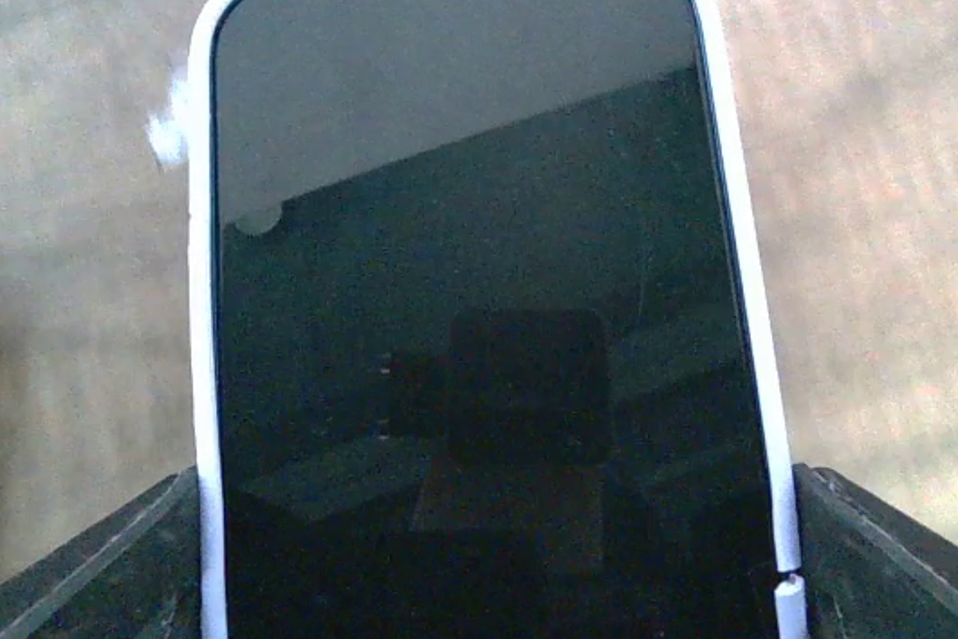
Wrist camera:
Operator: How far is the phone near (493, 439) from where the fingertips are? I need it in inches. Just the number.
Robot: 0.5
